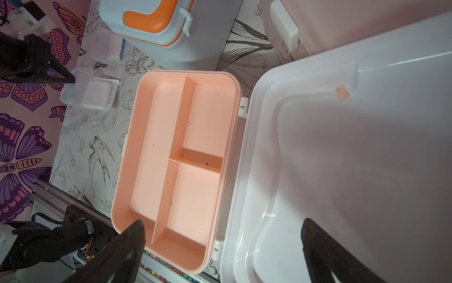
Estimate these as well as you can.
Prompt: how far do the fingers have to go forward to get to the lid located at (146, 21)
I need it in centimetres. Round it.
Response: 19 centimetres

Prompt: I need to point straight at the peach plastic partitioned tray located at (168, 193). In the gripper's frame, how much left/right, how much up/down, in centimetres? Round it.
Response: 7 centimetres to the left, 7 centimetres down

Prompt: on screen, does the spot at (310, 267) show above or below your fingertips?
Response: below

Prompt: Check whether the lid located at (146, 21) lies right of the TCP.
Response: nope

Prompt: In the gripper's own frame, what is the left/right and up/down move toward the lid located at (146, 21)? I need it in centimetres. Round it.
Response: 10 centimetres to the left, 12 centimetres up

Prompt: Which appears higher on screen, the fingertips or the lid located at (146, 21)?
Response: the lid located at (146, 21)

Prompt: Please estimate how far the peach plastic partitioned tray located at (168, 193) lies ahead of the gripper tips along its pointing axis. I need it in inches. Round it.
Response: 4 inches

